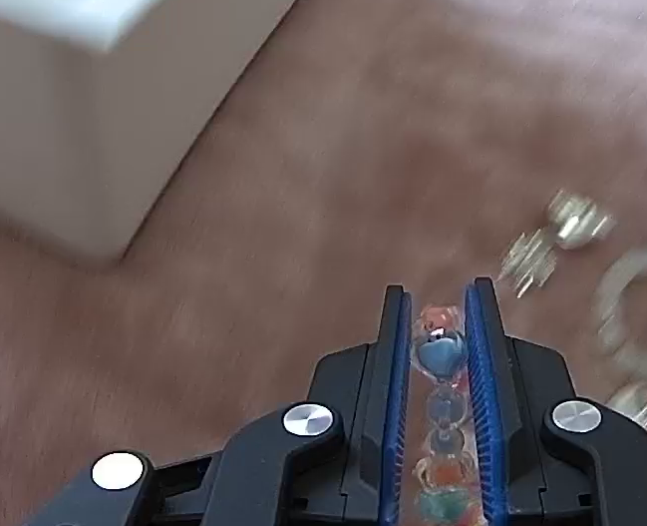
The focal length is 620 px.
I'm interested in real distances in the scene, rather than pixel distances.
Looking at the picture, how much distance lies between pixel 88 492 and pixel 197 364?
0.11 metres

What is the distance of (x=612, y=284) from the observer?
0.23 metres

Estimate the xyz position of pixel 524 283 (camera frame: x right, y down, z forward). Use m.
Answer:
(0.074, 0.009, 0.218)

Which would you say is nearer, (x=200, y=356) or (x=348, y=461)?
(x=348, y=461)

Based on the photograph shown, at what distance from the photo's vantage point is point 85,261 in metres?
0.18

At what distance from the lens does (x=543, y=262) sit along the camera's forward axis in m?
0.23

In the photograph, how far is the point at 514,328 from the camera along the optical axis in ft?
0.68

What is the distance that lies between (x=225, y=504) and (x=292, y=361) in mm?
118

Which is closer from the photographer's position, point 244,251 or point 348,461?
point 348,461

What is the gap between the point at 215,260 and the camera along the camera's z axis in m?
0.20

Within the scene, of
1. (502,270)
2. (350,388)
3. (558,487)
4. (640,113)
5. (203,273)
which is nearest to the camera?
(558,487)

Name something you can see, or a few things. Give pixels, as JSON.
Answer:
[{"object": "colorful bead bracelet", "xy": [444, 399]}]

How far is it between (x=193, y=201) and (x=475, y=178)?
112mm

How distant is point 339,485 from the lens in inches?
2.91

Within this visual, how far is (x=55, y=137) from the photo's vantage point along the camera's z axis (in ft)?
0.46

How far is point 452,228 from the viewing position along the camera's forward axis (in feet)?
0.74

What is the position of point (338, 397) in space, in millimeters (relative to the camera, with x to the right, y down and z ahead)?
(2, 20, 89)

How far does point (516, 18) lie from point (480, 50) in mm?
52
